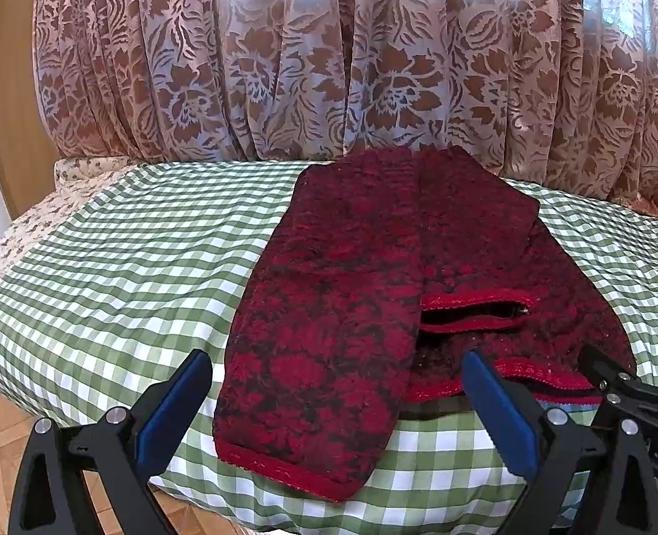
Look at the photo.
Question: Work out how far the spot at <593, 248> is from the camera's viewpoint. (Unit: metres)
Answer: About 0.360 metres

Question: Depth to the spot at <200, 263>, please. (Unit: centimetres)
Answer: About 32.5 centimetres

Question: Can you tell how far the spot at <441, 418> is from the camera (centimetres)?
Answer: About 18.4 centimetres

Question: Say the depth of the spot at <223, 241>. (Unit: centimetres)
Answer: About 36.0 centimetres

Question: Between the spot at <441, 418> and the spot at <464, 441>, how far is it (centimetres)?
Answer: About 2.5 centimetres

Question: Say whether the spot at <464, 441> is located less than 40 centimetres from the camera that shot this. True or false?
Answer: True

